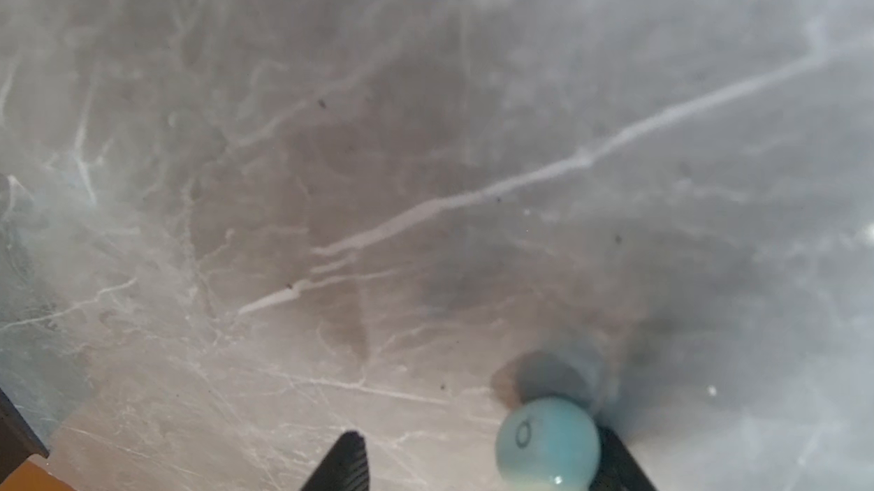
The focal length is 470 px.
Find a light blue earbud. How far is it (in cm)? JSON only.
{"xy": [545, 437], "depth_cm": 8.5}
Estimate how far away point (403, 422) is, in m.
0.12
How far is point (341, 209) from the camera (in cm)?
8.3
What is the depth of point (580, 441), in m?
0.09
